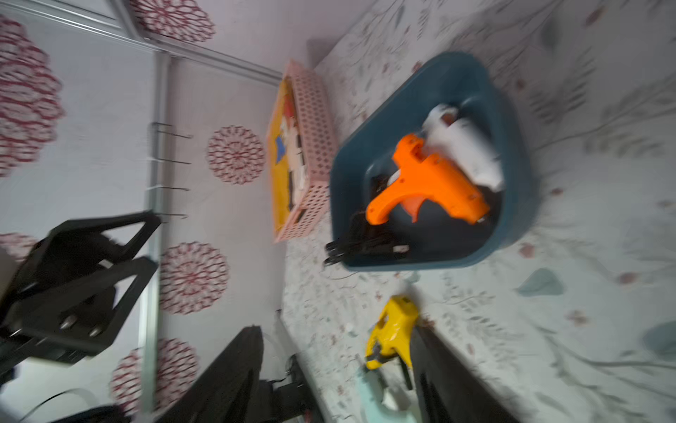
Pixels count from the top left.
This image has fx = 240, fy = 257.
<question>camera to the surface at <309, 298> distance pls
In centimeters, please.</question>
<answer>57.0cm</answer>
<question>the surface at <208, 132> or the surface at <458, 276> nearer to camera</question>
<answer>The surface at <458, 276></answer>
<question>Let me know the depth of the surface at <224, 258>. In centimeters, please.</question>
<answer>76.0cm</answer>
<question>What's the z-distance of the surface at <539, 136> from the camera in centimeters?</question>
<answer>18.3cm</answer>
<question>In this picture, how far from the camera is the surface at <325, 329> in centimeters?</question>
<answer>49.2cm</answer>
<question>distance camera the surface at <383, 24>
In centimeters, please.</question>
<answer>36.1cm</answer>
